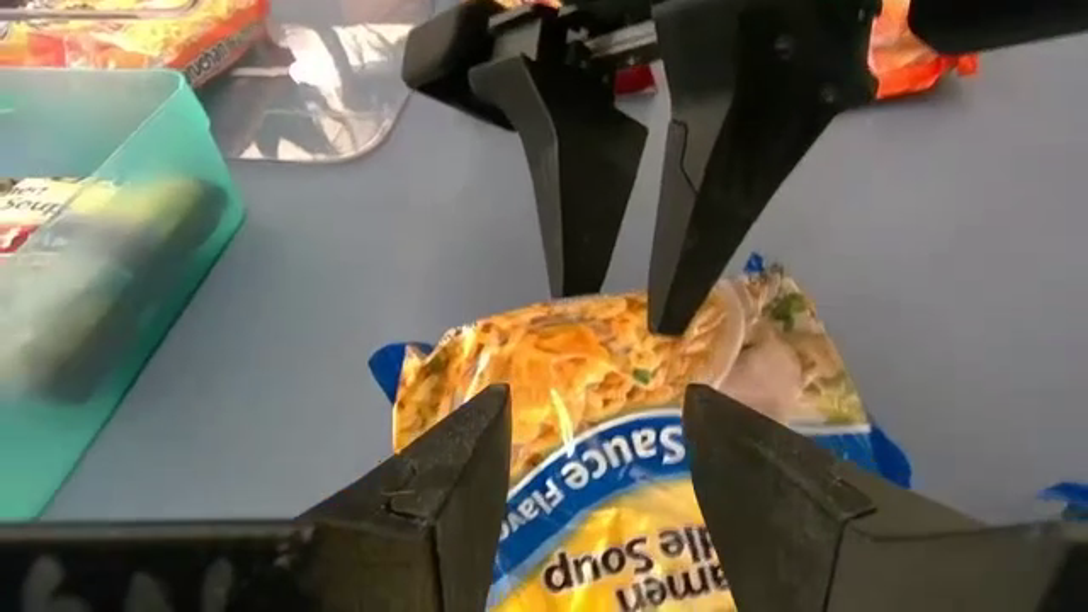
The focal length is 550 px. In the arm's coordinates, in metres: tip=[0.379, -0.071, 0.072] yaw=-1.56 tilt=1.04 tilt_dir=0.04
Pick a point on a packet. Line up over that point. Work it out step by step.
Packet: at (606, 549)
Where the gripper would land: (598, 464)
Offset right in the image ≈ 0.001 m
Offset up in the image ≈ -0.018 m
Image right, in the arm's axes = (cos(yaw), sin(yaw)) = (cos(-1.56), sin(-1.56)) = (0.011, -1.000)
Image up, in the arm's axes = (-sin(yaw), cos(yaw)) = (1.000, 0.011)
Move = offset right × image right + offset up × image up = 0.001 × (0.011, -1.000) + (-0.018) × (1.000, 0.011) = (-0.018, -0.001) m
New position = tip + move = (0.379, -0.071) + (-0.018, -0.001) = (0.361, -0.072) m
Length of the move = √((-0.018)² + (-0.001)²) = 0.018 m
Lined up already (within 0.02 m)? 0.018 < 0.02, so yes
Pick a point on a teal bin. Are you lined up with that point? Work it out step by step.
Teal bin: at (119, 201)
Where the gripper would land: (598, 464)
Offset right in the image ≈ -0.169 m
Offset up in the image ≈ 0.103 m
Image right, in the arm's axes = (cos(yaw), sin(yaw)) = (cos(-1.56), sin(-1.56)) = (0.011, -1.000)
Image up, in the arm's axes = (-sin(yaw), cos(yaw)) = (1.000, 0.011)
Move = offset right × image right + offset up × image up = -0.169 × (0.011, -1.000) + 0.103 × (1.000, 0.011) = (0.101, 0.170) m
New position = tip + move = (0.379, -0.071) + (0.101, 0.170) = (0.480, 0.099) m
Length of the move = √(0.101² + 0.170²) = 0.198 m
Lined up (within 0.02 m)? 0.198 ≥ 0.02, so no
